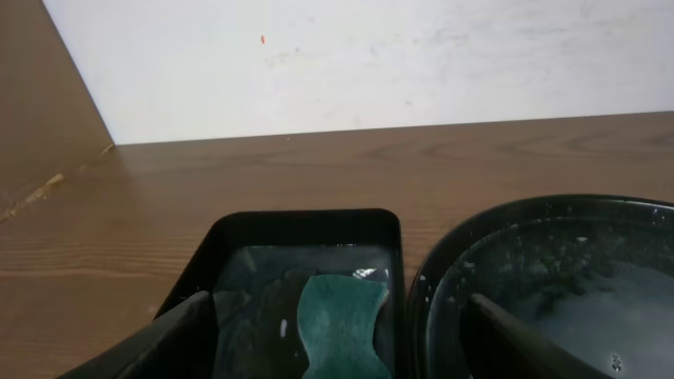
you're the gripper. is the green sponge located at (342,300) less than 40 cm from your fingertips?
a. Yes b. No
a
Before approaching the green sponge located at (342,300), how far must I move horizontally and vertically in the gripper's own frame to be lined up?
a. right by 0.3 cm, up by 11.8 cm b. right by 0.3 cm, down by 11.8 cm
b
